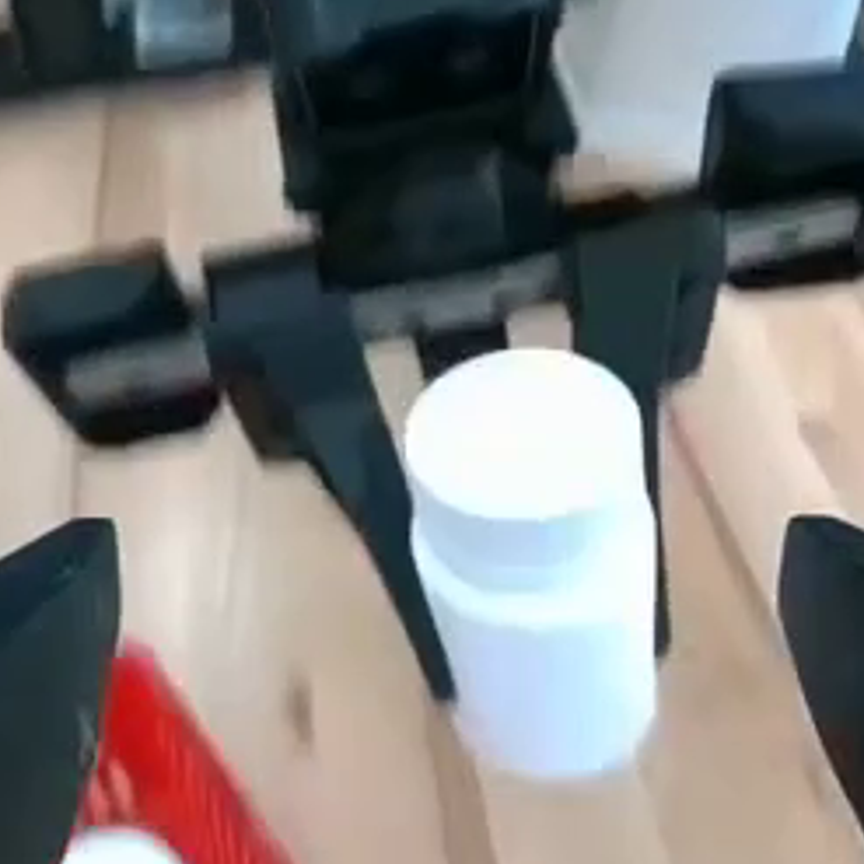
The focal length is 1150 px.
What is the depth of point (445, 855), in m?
0.301
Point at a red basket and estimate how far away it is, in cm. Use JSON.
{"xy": [162, 792], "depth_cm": 30.1}
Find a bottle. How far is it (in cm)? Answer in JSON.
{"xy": [522, 449], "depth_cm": 16.5}
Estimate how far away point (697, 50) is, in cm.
44.7
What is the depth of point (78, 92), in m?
0.593
